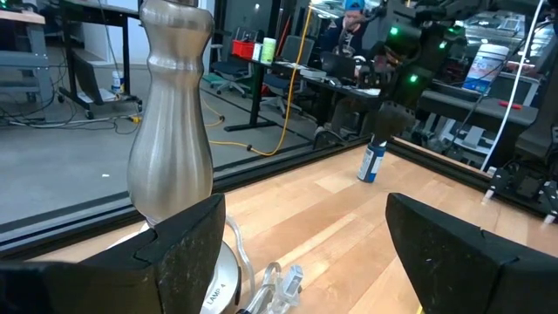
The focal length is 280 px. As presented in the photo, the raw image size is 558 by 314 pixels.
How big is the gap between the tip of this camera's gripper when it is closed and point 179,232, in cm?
5.2

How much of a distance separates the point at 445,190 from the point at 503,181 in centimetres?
13.7

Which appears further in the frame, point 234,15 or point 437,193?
point 234,15

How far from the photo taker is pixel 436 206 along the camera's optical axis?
1.758 ft

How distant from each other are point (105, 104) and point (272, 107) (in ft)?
5.907

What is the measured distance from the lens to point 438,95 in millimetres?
1087

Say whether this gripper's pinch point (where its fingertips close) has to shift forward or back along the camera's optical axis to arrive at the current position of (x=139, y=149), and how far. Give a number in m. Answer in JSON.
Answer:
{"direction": "forward", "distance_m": 0.056}

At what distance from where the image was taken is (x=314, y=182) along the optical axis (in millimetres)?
522

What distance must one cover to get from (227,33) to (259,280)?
3794 mm

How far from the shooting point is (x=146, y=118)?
164 millimetres

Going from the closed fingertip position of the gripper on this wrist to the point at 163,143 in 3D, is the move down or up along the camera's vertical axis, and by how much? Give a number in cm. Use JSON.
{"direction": "up", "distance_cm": 2.9}

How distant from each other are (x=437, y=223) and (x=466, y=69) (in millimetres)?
1516

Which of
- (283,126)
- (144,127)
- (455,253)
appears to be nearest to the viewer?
(455,253)

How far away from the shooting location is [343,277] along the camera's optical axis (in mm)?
324

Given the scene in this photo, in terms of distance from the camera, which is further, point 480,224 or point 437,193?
point 437,193

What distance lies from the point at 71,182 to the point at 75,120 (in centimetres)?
105.5

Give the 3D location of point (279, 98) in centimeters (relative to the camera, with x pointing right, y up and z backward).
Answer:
(-2.5, 76.0, -348.4)

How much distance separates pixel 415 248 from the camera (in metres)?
0.085

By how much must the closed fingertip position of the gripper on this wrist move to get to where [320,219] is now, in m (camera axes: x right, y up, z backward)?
(0.048, -0.070, -0.312)

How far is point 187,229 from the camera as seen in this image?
0.247ft

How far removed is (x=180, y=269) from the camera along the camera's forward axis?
2.82 inches

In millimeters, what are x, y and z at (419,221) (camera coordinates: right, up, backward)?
(41, -18, -83)

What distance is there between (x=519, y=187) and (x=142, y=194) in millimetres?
738

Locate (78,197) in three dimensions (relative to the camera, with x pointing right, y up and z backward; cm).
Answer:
(-115.1, -21.4, -158.9)

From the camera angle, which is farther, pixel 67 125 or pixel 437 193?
pixel 67 125

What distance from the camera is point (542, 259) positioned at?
2.28 inches

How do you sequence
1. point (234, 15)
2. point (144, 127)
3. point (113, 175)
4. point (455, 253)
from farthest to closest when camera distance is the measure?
point (234, 15) > point (113, 175) > point (144, 127) > point (455, 253)
